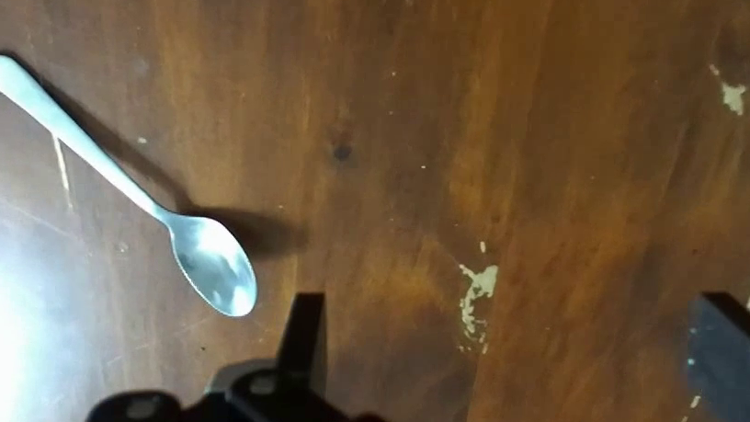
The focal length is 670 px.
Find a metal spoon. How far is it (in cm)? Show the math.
Position in the image: (209, 251)
Endpoints: (11, 58), (254, 302)
Apparent size = √((254 - 11)² + (302 - 58)²) = 344 px
Actual size ≈ 13.2 cm
Depth = focal length × actual size / apparent size = 670 × 13.2 / 344 = 25.7 cm
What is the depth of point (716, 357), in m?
0.147
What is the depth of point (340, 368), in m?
0.320
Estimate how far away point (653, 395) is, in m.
0.325
